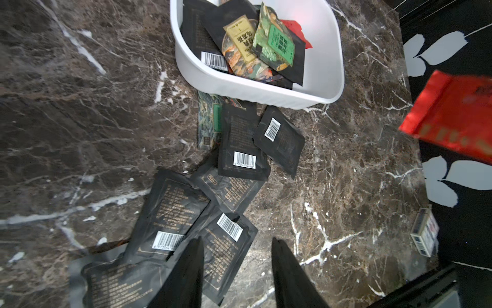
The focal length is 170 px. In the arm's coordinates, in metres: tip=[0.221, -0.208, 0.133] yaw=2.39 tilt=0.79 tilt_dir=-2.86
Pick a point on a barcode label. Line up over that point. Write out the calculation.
Barcode label: at (226, 223)
Going straight down, the gripper lands at: (194, 214)
Gap right in the image ≈ 0.039 m
Gap up in the image ≈ -0.013 m
Image right, in the arm's axes = (cos(yaw), sin(yaw)) = (cos(2.39), sin(2.39)) = (-0.731, 0.683)
Image up, in the arm's axes = (-sin(yaw), cos(yaw)) = (-0.683, -0.731)
Move = gap right × image right + gap up × image up = 0.039 × (-0.731, 0.683) + (-0.013) × (-0.683, -0.731) = (-0.020, 0.036) m
Target = tip + move = (0.221, -0.208) + (-0.020, 0.036) = (0.201, -0.172) m
Distance to move = √((-0.020)² + 0.036²) = 0.041 m
Lined up to begin with (within 0.02 m)? 0.041 ≥ 0.02, so no
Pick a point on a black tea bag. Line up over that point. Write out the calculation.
Black tea bag: at (279, 138)
Going straight down, the gripper lands at: (194, 214)
Gap right in the image ≈ 0.119 m
Gap up in the image ≈ 0.096 m
Image right, in the arm's axes = (cos(yaw), sin(yaw)) = (cos(2.39), sin(2.39)) = (-0.731, 0.683)
Image up, in the arm's axes = (-sin(yaw), cos(yaw)) = (-0.683, -0.731)
Move = gap right × image right + gap up × image up = 0.119 × (-0.731, 0.683) + 0.096 × (-0.683, -0.731) = (-0.153, 0.011) m
Target = tip + move = (0.221, -0.208) + (-0.153, 0.011) = (0.068, -0.197) m
Distance to move = √((-0.153)² + 0.011²) = 0.153 m
Lined up to begin with (within 0.02 m)? 0.153 ≥ 0.02, so no
